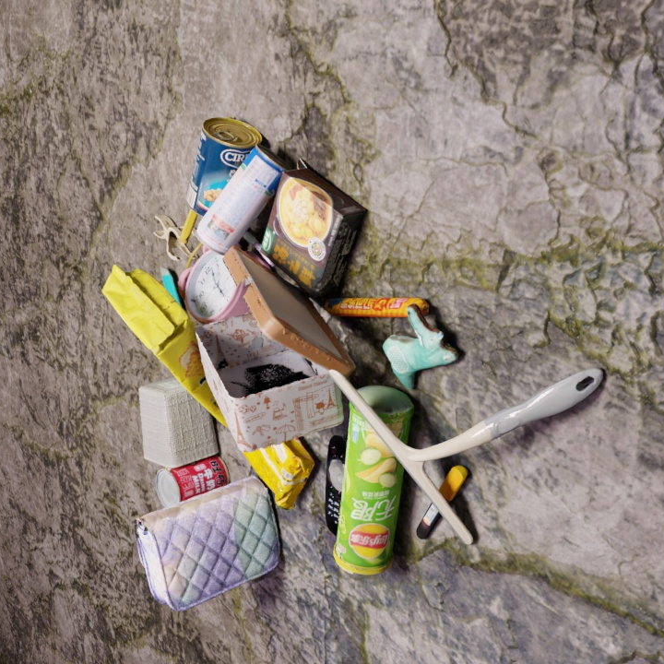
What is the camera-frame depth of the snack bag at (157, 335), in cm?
113.2
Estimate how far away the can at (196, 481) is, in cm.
126.8
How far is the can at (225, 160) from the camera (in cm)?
107.2
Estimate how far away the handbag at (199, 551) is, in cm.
116.8
